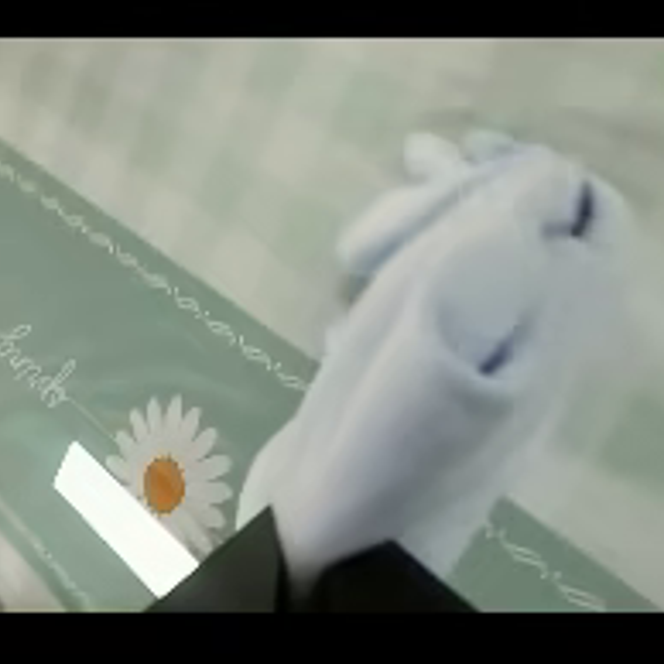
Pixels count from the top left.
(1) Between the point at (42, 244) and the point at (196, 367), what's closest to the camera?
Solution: The point at (196, 367)
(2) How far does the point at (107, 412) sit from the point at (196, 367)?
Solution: 3.8 inches
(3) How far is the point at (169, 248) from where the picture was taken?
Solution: 21.9 inches
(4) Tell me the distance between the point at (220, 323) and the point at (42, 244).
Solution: 8.3 inches
